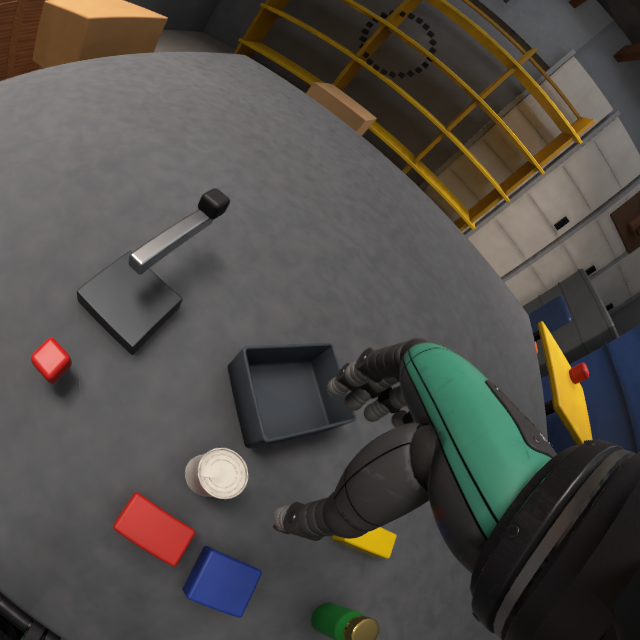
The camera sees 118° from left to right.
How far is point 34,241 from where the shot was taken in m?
0.358

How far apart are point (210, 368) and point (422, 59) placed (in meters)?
4.727

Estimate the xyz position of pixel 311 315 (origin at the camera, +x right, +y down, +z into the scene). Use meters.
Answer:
(-0.018, -0.009, 0.646)

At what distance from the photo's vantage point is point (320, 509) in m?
0.113

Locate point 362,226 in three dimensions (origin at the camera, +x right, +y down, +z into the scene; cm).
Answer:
(13.7, -30.1, 96.5)

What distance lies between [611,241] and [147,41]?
5731mm

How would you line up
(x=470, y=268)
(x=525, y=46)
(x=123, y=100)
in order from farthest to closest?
(x=525, y=46) > (x=470, y=268) > (x=123, y=100)

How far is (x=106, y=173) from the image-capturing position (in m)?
0.503

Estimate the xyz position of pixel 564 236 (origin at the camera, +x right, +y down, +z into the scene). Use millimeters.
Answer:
(3636, -1242, 3503)

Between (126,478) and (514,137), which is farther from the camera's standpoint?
(514,137)

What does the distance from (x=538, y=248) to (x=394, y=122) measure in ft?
9.398

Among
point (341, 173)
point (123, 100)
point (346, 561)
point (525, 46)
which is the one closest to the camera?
point (346, 561)

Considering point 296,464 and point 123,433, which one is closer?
point 123,433

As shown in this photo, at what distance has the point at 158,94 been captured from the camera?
732mm

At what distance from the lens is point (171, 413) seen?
15.57 inches

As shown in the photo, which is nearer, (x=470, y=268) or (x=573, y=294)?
(x=470, y=268)

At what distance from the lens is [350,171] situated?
45.49 inches

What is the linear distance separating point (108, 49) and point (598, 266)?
5989 mm

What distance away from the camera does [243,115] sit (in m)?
0.932

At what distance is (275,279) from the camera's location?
63.7 centimetres

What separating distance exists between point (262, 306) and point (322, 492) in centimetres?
35.4

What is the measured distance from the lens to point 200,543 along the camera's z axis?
0.322 metres

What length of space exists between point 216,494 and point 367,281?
65.1 centimetres
